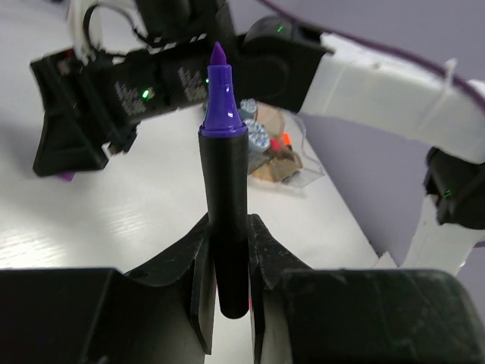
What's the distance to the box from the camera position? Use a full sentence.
The box lies at roughly 0.556 metres from the camera.

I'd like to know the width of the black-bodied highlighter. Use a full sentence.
The span of the black-bodied highlighter from edge to edge is 0.014 metres.

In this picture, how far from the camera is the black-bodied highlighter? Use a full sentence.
From where the picture was taken, the black-bodied highlighter is about 0.097 metres away.

